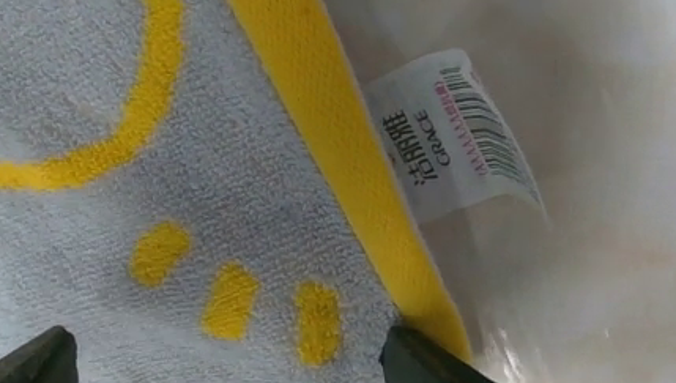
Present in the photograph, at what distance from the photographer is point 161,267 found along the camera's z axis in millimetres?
155

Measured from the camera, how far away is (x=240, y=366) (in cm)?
16.7

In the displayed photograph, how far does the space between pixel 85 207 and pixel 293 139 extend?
0.05 m

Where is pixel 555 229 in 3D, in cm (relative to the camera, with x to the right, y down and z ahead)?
(4.0, 0.7, 13.4)

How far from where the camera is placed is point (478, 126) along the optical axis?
127 millimetres

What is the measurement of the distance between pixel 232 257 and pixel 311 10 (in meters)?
0.06

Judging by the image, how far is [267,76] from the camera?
12.8 cm

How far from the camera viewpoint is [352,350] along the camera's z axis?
0.15 meters

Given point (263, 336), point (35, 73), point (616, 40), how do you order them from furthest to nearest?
1. point (263, 336)
2. point (35, 73)
3. point (616, 40)

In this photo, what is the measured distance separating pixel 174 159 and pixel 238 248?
0.079 feet

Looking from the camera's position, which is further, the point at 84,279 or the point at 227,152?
the point at 84,279

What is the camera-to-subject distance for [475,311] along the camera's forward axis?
146mm

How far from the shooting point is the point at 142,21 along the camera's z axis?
128 millimetres

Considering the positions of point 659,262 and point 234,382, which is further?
point 234,382

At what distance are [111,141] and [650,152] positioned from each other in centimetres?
10.2

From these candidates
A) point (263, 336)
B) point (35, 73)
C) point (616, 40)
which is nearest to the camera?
point (616, 40)

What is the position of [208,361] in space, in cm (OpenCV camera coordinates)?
(-3.3, 4.3, 16.8)

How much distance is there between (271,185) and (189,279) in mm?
34

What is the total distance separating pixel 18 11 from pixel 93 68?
0.061 ft

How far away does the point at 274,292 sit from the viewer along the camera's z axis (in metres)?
0.15

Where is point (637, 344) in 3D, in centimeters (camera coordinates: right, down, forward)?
(5.9, 3.1, 14.2)

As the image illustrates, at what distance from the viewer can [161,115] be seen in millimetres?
136

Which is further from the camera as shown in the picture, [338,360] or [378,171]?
[338,360]
